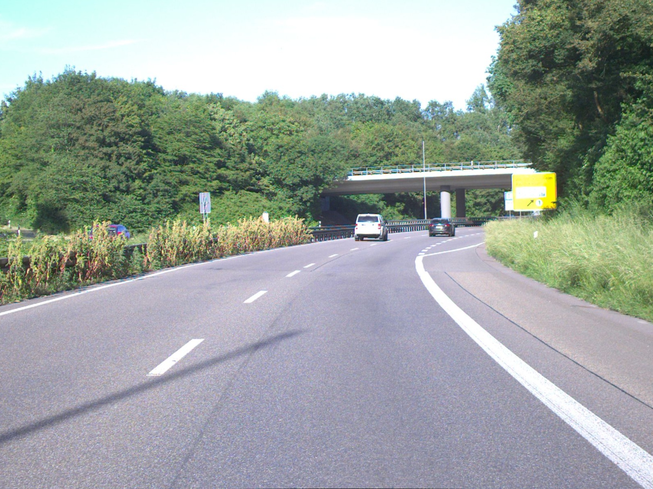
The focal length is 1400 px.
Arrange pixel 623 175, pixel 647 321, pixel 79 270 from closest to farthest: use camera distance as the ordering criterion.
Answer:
pixel 647 321, pixel 79 270, pixel 623 175

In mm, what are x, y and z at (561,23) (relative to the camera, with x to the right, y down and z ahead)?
(9423, -8819, 55970)

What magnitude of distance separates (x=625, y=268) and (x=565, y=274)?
28.4ft

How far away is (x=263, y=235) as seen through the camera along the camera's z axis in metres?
62.4

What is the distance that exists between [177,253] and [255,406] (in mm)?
32371

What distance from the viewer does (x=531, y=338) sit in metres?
17.8

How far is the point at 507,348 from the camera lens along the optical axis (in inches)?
654

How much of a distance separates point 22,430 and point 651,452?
14.6 feet

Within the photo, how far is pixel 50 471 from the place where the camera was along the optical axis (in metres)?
8.50

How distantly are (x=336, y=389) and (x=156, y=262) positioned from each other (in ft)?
92.0

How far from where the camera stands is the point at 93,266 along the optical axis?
32081mm

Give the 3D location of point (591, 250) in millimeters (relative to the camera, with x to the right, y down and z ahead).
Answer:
(5024, 109, 26421)

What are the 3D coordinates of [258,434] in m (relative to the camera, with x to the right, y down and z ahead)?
(-0.49, 1.35, 9.98)

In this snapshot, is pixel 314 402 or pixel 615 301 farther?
pixel 615 301

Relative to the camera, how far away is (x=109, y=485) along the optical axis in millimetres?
8078

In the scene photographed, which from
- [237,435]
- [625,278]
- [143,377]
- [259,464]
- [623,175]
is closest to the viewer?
[259,464]

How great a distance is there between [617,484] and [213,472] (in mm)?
2389

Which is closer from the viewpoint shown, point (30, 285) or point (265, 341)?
point (265, 341)

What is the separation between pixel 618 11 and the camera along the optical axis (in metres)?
46.4

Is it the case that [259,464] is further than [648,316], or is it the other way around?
[648,316]

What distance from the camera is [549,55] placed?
5711 centimetres

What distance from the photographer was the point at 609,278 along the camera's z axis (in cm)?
2660

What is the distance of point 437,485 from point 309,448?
1.52 metres
